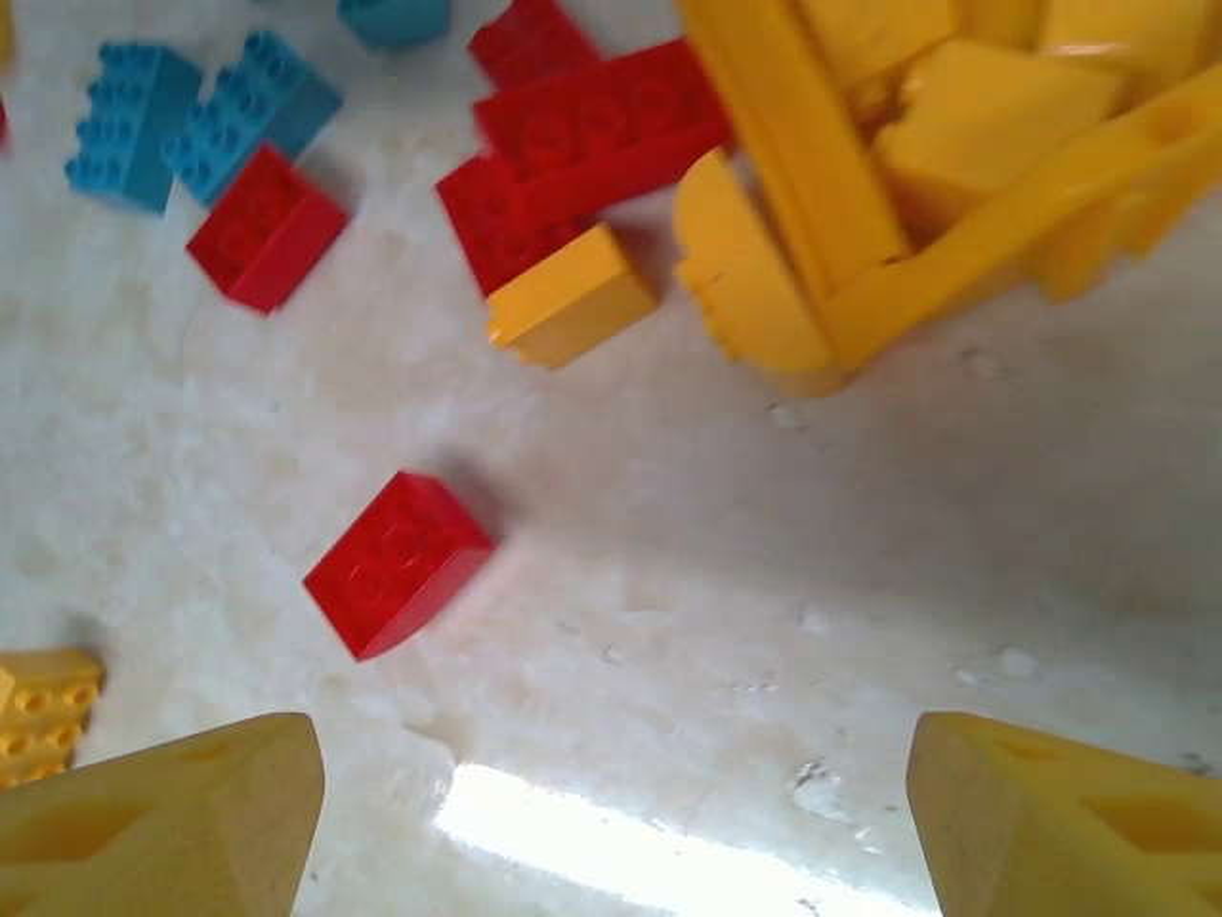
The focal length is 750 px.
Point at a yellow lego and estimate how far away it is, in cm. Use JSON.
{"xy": [579, 297], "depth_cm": 19.7}
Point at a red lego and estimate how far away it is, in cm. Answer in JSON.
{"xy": [413, 549], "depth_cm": 21.4}
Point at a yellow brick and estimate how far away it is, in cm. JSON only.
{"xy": [990, 109], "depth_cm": 16.3}
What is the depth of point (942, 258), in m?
0.140
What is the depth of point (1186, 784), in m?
0.071
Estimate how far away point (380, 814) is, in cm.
23.0
